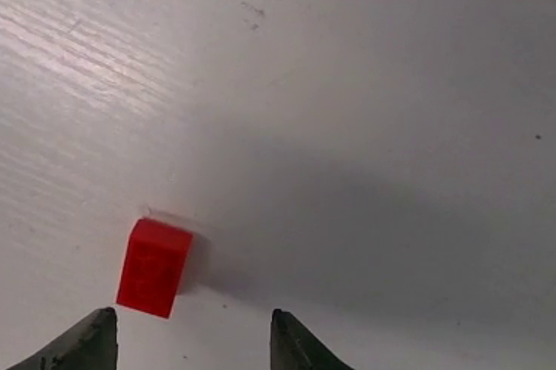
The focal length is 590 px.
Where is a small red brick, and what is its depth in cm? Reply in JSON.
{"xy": [154, 267], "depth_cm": 16.0}
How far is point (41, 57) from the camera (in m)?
0.144
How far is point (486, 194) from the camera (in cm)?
14.5
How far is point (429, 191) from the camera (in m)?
0.146
